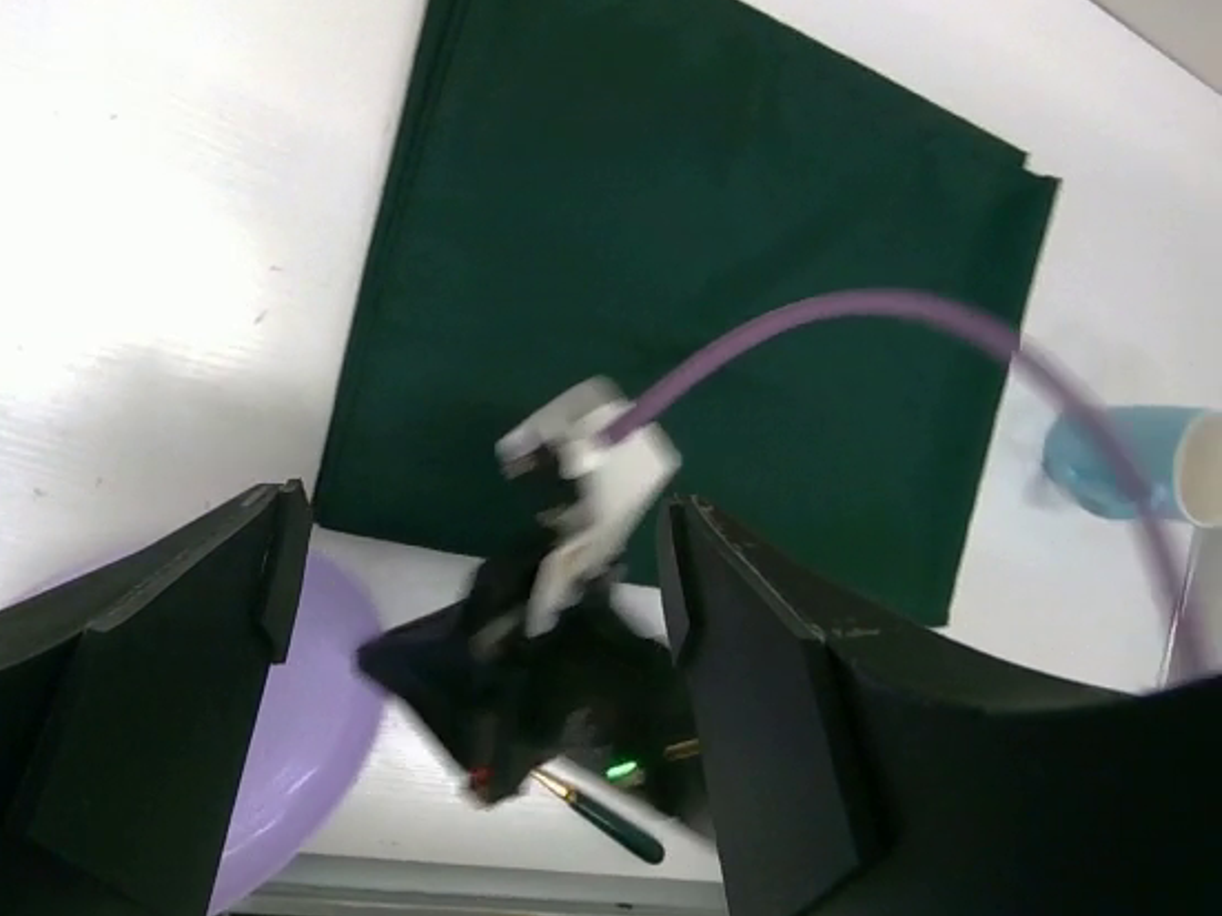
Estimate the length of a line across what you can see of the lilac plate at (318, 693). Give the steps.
Actual size ≈ 14.7 cm
Edges: (279, 873), (356, 579)
Size in pixels = √((356 - 279)² + (873 - 579)²) = 304 px
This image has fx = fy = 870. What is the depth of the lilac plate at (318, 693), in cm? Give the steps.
Depth = focal length · actual size / size in pixels = 870 · 14.7 / 304 = 42.1 cm
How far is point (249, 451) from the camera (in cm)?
44.2
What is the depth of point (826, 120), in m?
0.56
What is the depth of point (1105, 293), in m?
0.69
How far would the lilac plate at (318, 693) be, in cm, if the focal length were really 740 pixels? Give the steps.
Depth = focal length · actual size / size in pixels = 740 · 14.7 / 304 = 35.8 cm
